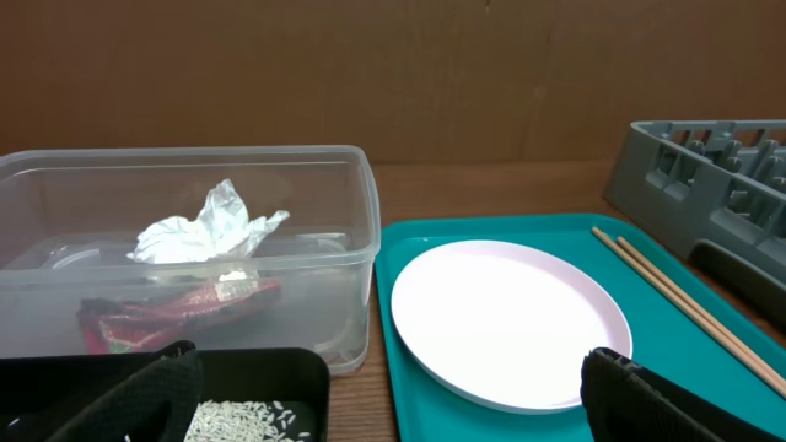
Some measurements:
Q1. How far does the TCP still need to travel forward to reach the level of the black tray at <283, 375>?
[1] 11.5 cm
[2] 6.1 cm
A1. 1

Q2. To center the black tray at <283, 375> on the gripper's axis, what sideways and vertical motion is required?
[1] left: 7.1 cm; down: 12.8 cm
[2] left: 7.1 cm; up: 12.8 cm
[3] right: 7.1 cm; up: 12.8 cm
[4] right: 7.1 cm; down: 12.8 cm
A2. 1

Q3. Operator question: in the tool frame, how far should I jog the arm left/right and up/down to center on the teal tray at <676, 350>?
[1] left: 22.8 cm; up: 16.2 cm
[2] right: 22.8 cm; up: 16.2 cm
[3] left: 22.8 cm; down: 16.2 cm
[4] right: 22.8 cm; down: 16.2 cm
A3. 4

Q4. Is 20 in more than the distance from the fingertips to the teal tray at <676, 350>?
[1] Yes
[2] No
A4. 1

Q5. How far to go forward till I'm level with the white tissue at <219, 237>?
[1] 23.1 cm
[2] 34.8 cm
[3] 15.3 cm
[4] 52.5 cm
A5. 1

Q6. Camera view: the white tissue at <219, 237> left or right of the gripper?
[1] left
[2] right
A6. 1

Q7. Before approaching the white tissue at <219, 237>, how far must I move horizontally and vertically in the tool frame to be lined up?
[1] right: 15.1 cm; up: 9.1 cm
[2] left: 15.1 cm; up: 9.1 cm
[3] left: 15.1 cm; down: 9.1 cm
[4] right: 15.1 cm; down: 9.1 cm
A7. 3

